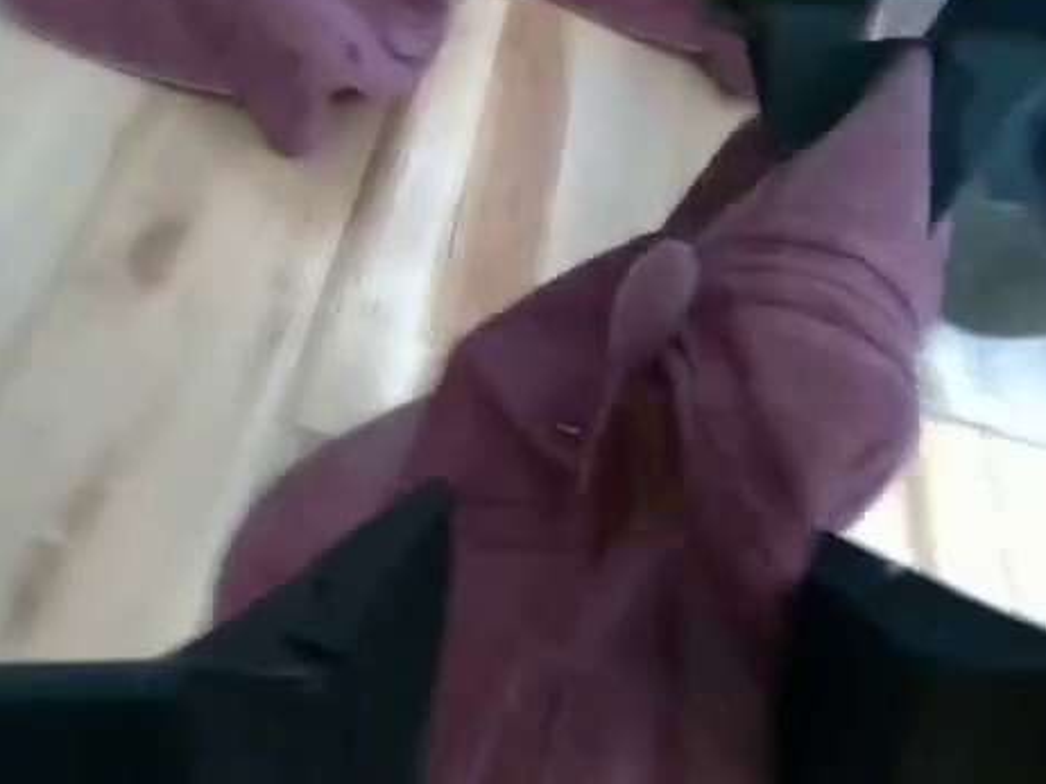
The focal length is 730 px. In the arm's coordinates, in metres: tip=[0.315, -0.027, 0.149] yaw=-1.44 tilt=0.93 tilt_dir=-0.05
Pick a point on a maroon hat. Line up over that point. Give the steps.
Maroon hat: pixel (662, 422)
Where the gripper would land: (587, 502)
Offset right in the picture ≈ 0.003 m
Offset up in the picture ≈ 0.004 m
Picture right, in the arm's axes = (cos(yaw), sin(yaw)) = (cos(-1.44), sin(-1.44)) = (0.130, -0.991)
Picture up, in the arm's axes = (-sin(yaw), cos(yaw)) = (0.991, 0.130)
Move = offset right × picture right + offset up × picture up = 0.003 × (0.130, -0.991) + 0.004 × (0.991, 0.130) = (0.004, -0.002) m
Target = tip + move = (0.315, -0.027) + (0.004, -0.002) = (0.319, -0.029) m
Distance to move = √(0.004² + (-0.002)²) = 0.004 m
Lined up to begin with (within 0.02 m)? 0.004 < 0.02, so yes
